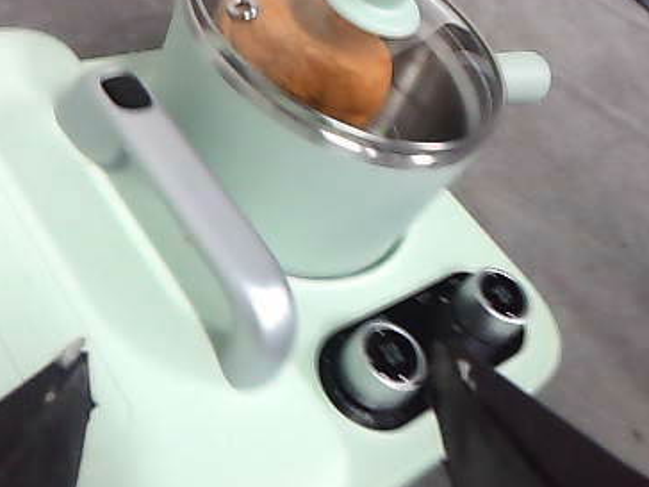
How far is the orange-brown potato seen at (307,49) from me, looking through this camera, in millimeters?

362 mm

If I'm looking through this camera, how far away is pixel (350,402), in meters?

0.349 m

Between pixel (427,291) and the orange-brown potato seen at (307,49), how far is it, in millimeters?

135 mm

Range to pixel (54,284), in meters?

0.294 m

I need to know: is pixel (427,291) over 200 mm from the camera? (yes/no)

Yes

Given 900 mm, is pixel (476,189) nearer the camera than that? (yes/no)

Yes

